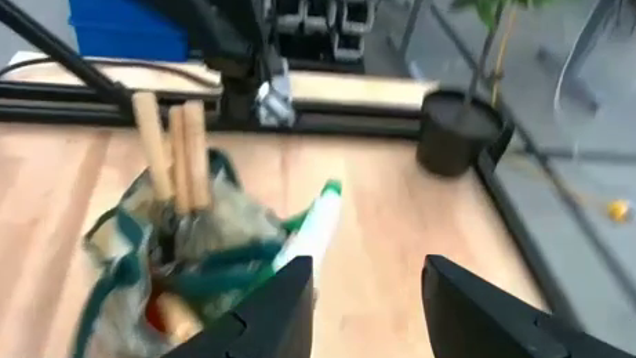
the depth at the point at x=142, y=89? 0.71 m
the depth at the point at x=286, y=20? 2.21 m
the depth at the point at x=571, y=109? 2.72 m
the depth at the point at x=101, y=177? 0.57 m
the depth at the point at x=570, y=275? 1.72 m
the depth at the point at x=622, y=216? 2.03 m
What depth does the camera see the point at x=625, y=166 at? 2.36 m
